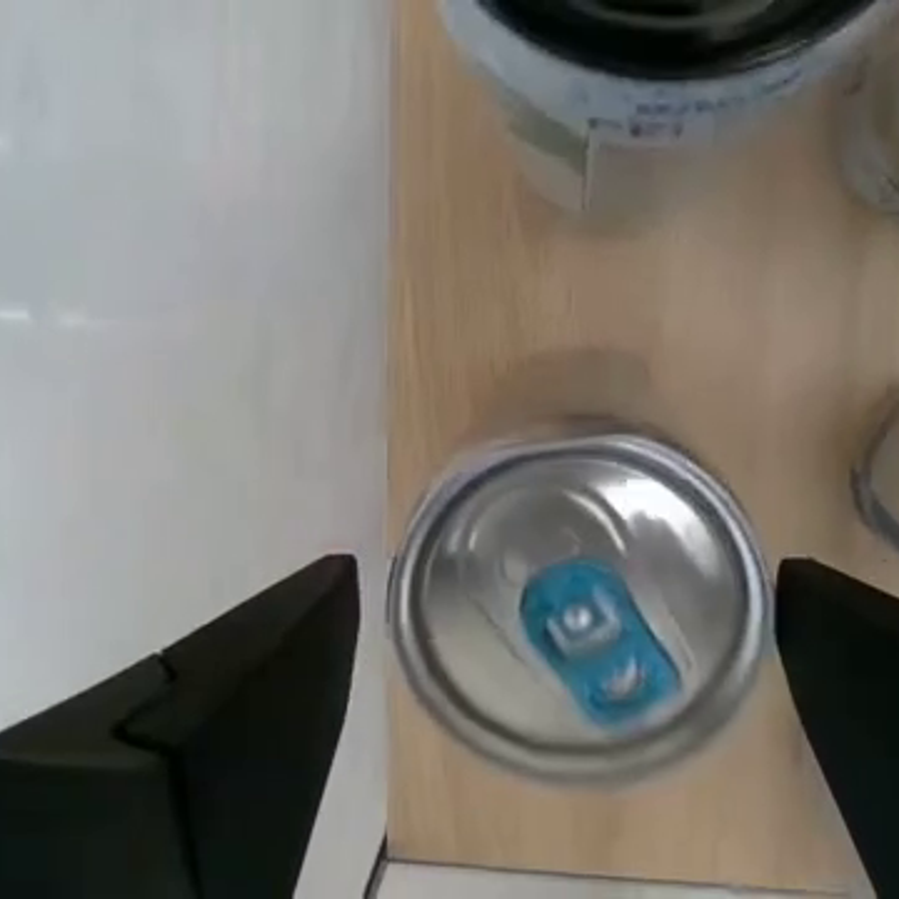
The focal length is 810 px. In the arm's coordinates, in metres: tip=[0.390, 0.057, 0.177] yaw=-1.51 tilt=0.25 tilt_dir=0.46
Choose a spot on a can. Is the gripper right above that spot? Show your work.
Can: pixel (578, 588)
Going straight down, the gripper lands at: (575, 590)
Gap right in the image ≈ 0.000 m
Gap up in the image ≈ 0.001 m
Image right, in the arm's axes = (cos(yaw), sin(yaw)) = (cos(-1.51), sin(-1.51)) = (0.061, -0.998)
Image up, in the arm's axes = (-sin(yaw), cos(yaw)) = (0.998, 0.061)
Move = gap right × image right + gap up × image up = 0.000 × (0.061, -0.998) + 0.001 × (0.998, 0.061) = (0.001, 0.000) m
New position = tip + move = (0.390, 0.057) + (0.001, 0.000) = (0.391, 0.057) m
Length of the move = √(0.001² + 0.000²) = 0.001 m
Lined up (within 0.02 m)? 0.001 < 0.02, so yes
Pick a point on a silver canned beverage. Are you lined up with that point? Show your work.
Silver canned beverage: pixel (633, 78)
Going straight down, the gripper lands at: (575, 590)
Gap right in the image ≈ 0.005 m
Gap up in the image ≈ 0.059 m
Image right, in the arm's axes = (cos(yaw), sin(yaw)) = (cos(-1.51), sin(-1.51)) = (0.061, -0.998)
Image up, in the arm's axes = (-sin(yaw), cos(yaw)) = (0.998, 0.061)
Move = gap right × image right + gap up × image up = 0.005 × (0.061, -0.998) + 0.059 × (0.998, 0.061) = (0.059, -0.001) m
New position = tip + move = (0.390, 0.057) + (0.059, -0.001) = (0.449, 0.056) m
Length of the move = √(0.059² + (-0.001)²) = 0.059 m
Lined up (within 0.02 m)? 0.059 ≥ 0.02, so no
